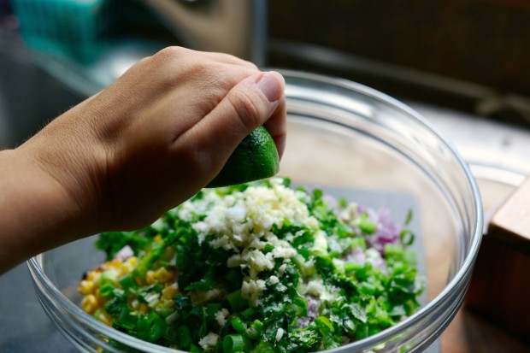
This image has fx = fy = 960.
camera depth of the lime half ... 22 in.
